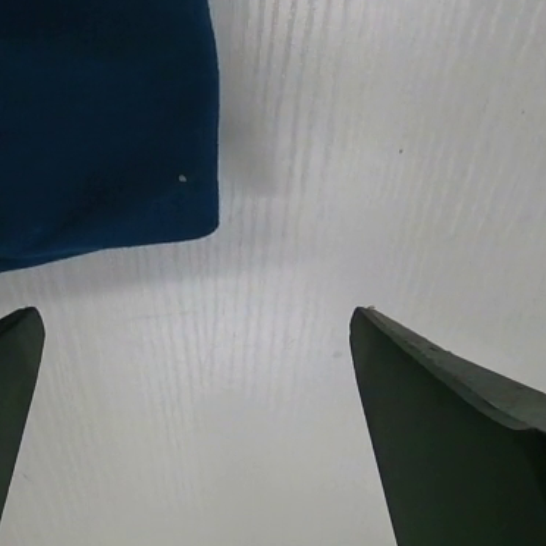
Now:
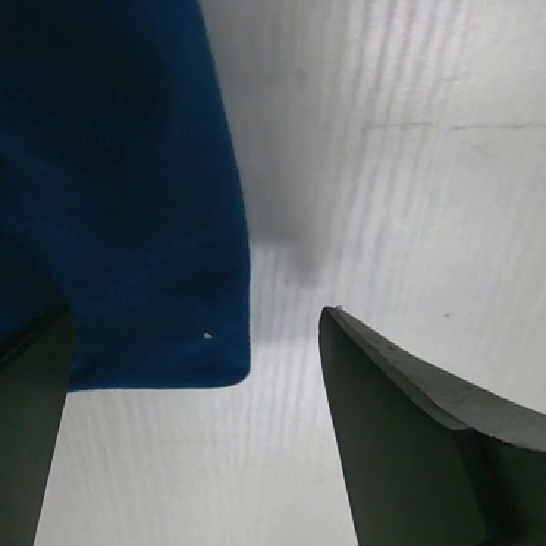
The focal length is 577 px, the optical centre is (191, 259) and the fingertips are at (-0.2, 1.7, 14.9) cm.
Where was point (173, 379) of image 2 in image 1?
[141, 234]
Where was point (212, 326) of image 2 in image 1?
[183, 169]
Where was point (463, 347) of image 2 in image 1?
[415, 185]
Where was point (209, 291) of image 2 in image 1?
[180, 124]
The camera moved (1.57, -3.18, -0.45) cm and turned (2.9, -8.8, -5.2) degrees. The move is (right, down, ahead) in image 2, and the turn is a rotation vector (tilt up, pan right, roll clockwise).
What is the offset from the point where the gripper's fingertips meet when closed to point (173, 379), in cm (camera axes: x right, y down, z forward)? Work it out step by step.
Same point in image 1: (141, 234)
Lens distortion: small
With the camera's turn undone = (141, 234) rotated by (-2.9, 8.8, 5.2) degrees = (231, 263)
Disparity in y = 263 - 379 = -116 px
Pixels from centre = 263 - 259 = 4 px
Depth = (focal length * move down - pixels from centre * move ahead) / disparity = (577 * (-3.18) - 4 * (-0.45)) / (-116) = (-1834.86 - (-1.8)) / (-116) = -1833.06 / (-116) = 15.8 cm
Right of the camera = (x - centre x) * depth / focal length = (173 - 191) * 15.8 / 577 = -0.5 cm
Down from the camera = (y - centre y) * depth / focal length = (379 - 259) * 15.8 / 577 = 3.3 cm
Offset = (right, down, depth) - fingertips = (-0.5, 3.3, 15.8) - (-0.2, 1.7, 14.9) = (-0.3, 1.6, 0.9) cm
Is that point where the fingertips would close? maybe
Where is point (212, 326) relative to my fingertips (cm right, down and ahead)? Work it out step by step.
Same point in image 1: (183, 169)
Lens distortion: small
With the camera's turn undone = (183, 169) rotated by (-2.9, 8.8, 5.2) degrees = (279, 202)
Disparity in y = 202 - 326 = -124 px
Pixels from centre = 202 - 259 = -57 px
Depth = (focal length * move down - pixels from centre * move ahead) / disparity = (577 * (-3.18) - (-57) * (-0.45)) / (-124) = (-1834.86 - 25.65) / (-124) = -1860.51 / (-124) = 15.0 cm
Right of the camera = (x - centre x) * depth / focal length = (212 - 191) * 15.0 / 577 = 0.5 cm
Down from the camera = (y - centre y) * depth / focal length = (326 - 259) * 15.0 / 577 = 1.7 cm
Offset = (right, down, depth) - fingertips = (0.5, 1.7, 15.0) - (-0.2, 1.7, 14.9) = (0.7, 0.0, 0.1) cm
Is that point where the fingertips would close? yes
